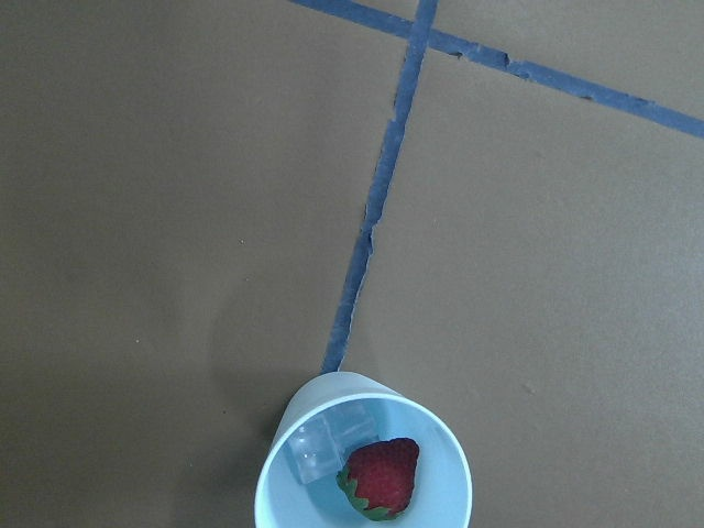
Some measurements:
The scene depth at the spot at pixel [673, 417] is 28.7 cm.
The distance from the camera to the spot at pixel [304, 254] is 25.6 cm.
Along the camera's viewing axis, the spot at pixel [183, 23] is 24.6 cm out.
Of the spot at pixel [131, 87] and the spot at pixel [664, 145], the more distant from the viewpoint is the spot at pixel [664, 145].
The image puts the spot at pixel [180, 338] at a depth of 24.9 cm.
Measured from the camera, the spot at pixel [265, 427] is 25.5 cm away.
